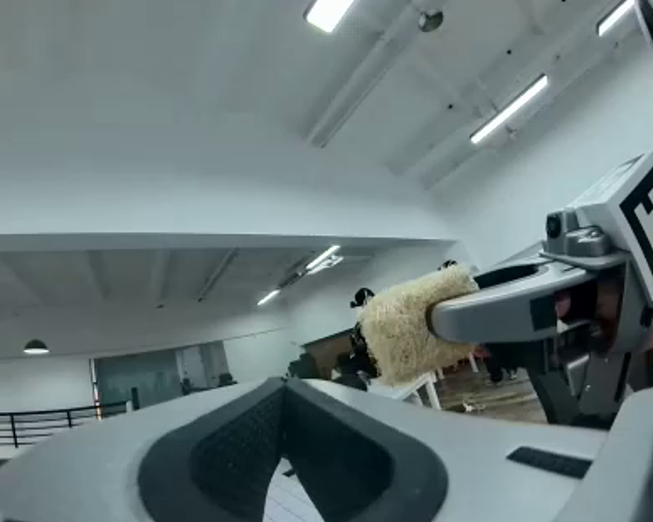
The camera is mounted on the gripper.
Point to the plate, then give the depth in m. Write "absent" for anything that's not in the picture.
absent
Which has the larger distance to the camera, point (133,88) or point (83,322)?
point (83,322)
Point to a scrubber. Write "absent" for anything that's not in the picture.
(411,320)
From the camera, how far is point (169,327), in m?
5.00 metres
